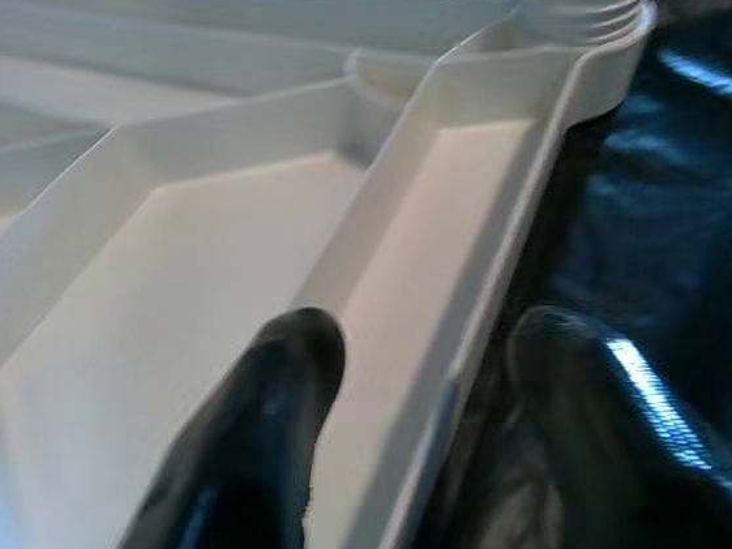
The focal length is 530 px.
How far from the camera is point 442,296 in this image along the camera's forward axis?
159mm

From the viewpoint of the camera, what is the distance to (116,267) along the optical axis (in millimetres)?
205

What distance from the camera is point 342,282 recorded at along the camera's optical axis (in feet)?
0.539

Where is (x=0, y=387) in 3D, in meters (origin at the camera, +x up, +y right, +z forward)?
(-0.038, -0.121, 0.179)

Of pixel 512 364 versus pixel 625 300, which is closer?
pixel 512 364

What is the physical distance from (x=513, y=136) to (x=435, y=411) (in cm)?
12.2

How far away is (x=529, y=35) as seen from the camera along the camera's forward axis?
8.39 inches

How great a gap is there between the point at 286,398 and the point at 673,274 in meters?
0.145

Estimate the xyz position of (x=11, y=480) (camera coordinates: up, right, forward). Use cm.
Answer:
(-6.0, -10.4, 15.7)

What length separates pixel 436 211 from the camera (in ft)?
0.603

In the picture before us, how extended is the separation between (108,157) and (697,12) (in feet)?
0.891

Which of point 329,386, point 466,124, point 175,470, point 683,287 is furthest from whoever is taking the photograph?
point 466,124

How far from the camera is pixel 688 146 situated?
0.197 m

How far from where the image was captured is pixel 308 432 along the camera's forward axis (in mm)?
78

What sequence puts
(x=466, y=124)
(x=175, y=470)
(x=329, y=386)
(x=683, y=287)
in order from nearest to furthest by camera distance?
(x=175, y=470) < (x=329, y=386) < (x=683, y=287) < (x=466, y=124)

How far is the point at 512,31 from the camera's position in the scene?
22.0 centimetres

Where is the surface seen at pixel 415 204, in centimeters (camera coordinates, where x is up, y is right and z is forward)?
(2.5, 1.8, 18.8)

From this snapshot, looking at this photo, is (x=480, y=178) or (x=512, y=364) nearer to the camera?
(x=512, y=364)

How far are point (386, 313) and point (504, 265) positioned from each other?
0.038 meters

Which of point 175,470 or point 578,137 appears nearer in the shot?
point 175,470

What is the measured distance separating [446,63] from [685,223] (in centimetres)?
10.6

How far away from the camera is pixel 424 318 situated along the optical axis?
0.507ft

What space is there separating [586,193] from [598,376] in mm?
138
